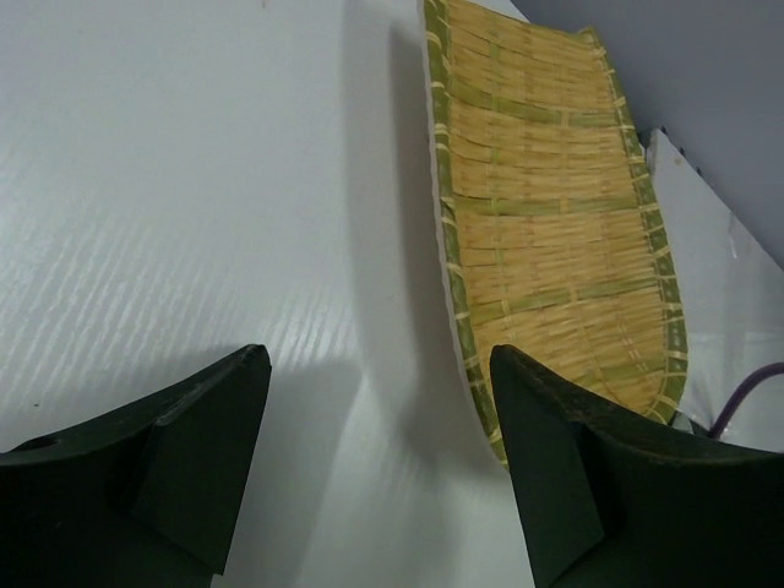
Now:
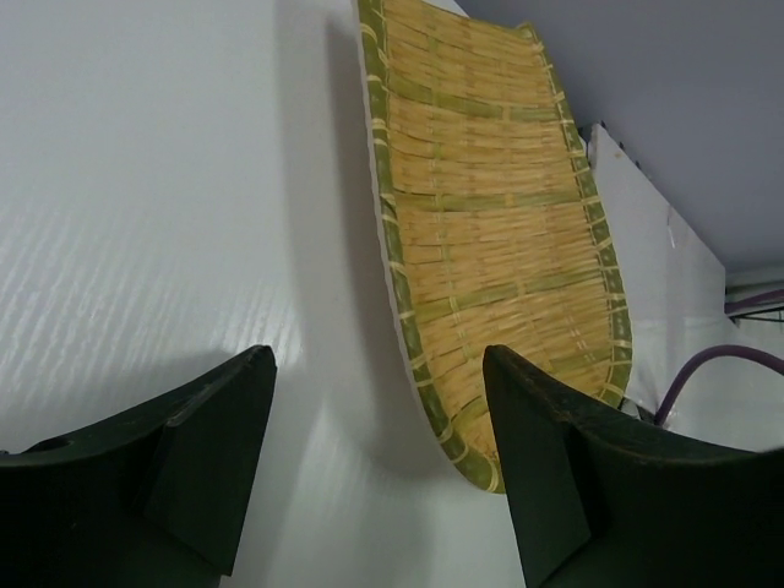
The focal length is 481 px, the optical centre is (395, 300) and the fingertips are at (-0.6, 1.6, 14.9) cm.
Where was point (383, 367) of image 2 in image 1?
[435, 366]
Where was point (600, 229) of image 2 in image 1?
[658, 237]
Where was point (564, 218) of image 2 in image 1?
[620, 225]
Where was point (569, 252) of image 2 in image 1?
[624, 260]
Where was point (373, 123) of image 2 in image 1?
[435, 128]
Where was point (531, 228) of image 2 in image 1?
[585, 234]
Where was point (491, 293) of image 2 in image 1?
[543, 298]
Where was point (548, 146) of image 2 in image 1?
[606, 152]
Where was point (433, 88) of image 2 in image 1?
[492, 94]
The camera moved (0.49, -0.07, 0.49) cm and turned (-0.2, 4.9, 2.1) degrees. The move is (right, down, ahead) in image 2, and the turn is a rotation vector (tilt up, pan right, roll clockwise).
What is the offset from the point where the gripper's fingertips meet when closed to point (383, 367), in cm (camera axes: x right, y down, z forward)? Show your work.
Same point in image 1: (435, 366)
Lens distortion: small
With the camera's turn undone = (435, 366) rotated by (0.2, -4.9, -2.1) degrees = (396, 363)
Parallax in x = 396 - 383 = 13 px
Pixels from centre = 396 - 395 = 1 px
Depth = (focal length * move right - pixels from centre * move ahead) / parallax = (481 * 0.49 - 1 * 0.49) / 13 = (235.69 - 0.49) / 13 = 235.2 / 13 = 18.1 cm
Right of the camera = (x - centre x) * depth / focal length = (383 - 395) * 18.1 / 481 = -0.5 cm
Down from the camera = (y - centre y) * depth / focal length = (367 - 300) * 18.1 / 481 = 2.5 cm
From the fingertips = (right, down, depth) - fingertips = (-0.5, 2.5, 18.1) - (-0.6, 1.6, 14.9) = (0.1, 0.9, 3.2) cm
Would the fingertips close on that exact spot? no
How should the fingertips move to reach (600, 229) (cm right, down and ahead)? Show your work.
Same point in image 1: (658, 237)
Lens distortion: small
With the camera's turn undone = (658, 237) rotated by (0.2, -4.9, -2.1) degrees = (605, 229)
Parallax in x = 605 - 600 = 5 px, too small to triangulate
Depth by eye: about 26.2 cm
Right of the camera = (x - centre x) * depth / focal length = (600 - 395) * 26.2 / 481 = 11.2 cm
Down from the camera = (y - centre y) * depth / focal length = (229 - 300) * 26.2 / 481 = -3.9 cm
From the fingertips = (right, down, depth) - fingertips = (11.2, -3.9, 26.2) - (-0.6, 1.6, 14.9) = (11.8, -5.5, 11.3) cm
Would the fingertips close on that exact spot? no
